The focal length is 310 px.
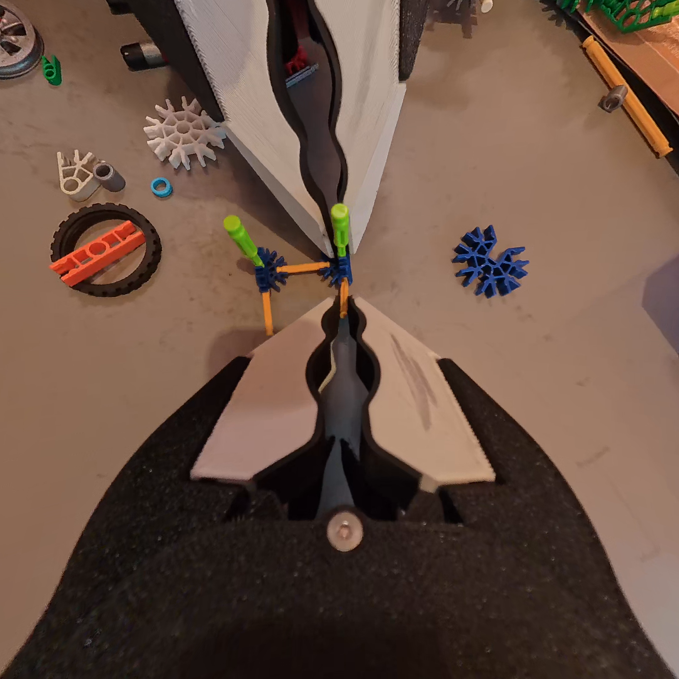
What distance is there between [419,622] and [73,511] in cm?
15.5

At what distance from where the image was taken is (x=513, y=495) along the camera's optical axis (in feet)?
0.198

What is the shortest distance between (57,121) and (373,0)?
0.563 ft

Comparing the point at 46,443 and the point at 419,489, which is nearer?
the point at 419,489

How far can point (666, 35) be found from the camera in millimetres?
168

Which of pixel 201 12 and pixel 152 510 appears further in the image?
pixel 201 12

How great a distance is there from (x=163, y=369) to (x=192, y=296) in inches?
1.43

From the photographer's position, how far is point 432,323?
0.155 m

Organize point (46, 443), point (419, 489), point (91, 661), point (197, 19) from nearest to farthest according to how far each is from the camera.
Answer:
point (91, 661), point (419, 489), point (197, 19), point (46, 443)

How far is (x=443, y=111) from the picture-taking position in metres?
0.175

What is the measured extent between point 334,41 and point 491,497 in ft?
0.413

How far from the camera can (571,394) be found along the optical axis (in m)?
0.153

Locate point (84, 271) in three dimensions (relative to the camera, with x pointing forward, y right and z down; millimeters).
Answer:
(139, -112, -30)

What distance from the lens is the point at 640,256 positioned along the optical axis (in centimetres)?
16.7

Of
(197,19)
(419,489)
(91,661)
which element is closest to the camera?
(91,661)

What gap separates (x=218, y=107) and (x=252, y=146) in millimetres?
14

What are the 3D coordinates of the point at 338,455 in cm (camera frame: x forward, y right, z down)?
(14.3, 0.0, 5.3)

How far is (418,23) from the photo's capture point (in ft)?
0.287

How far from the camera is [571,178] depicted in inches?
6.79

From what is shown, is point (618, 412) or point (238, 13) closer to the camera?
point (238, 13)

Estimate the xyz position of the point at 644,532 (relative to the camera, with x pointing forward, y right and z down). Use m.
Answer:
(0.144, 0.144, 0.091)

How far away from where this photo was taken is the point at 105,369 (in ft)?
0.470

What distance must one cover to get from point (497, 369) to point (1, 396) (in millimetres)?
226
